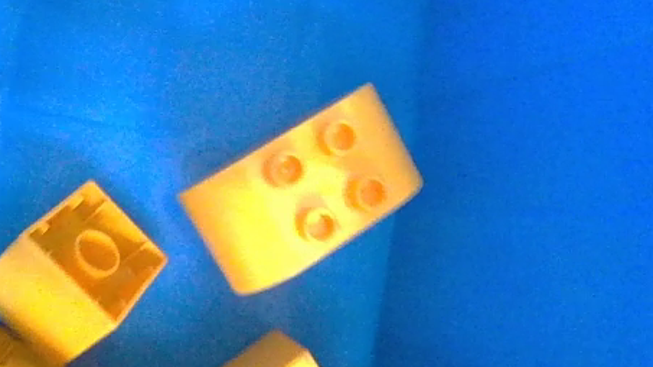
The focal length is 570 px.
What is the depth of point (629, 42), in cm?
11.3
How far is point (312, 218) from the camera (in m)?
0.141
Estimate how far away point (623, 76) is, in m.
0.113
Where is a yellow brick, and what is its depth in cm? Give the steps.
Location: (300, 192)
Edges: (211, 250), (399, 139)
Span in pixels = sqrt((399 - 211)**2 + (250 - 139)**2) = 218 px
Physical span ~ 5.7 cm
Depth = focal length * physical span / span in pixels = 570 * 5.7 / 218 = 14.9 cm
